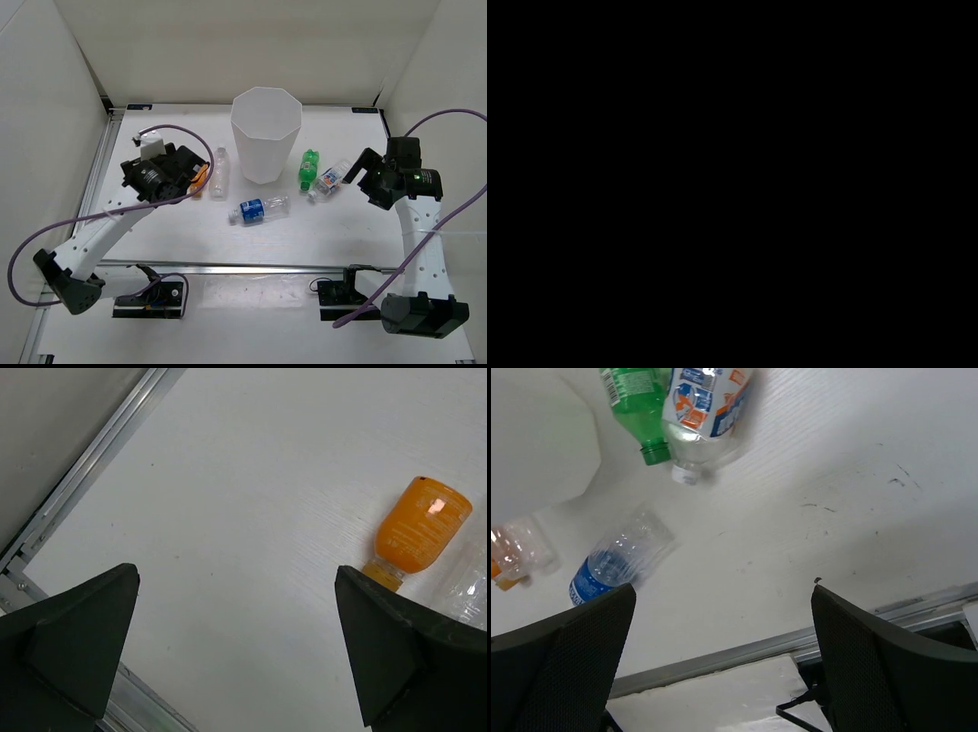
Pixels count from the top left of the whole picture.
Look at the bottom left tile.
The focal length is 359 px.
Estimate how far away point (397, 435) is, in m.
0.426
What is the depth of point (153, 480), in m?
0.457
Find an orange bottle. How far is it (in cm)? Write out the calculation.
Position in the image: (415, 525)
Edges: (387, 515), (440, 554)
Span in pixels = √((440 - 387)² + (554 - 515)²) = 66 px
Actual span ≈ 6.2 cm
Depth = focal length · actual span / span in pixels = 359 · 6.2 / 66 = 33.7 cm
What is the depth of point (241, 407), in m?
0.463
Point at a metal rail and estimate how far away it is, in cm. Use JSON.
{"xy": [100, 456], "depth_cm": 49.4}
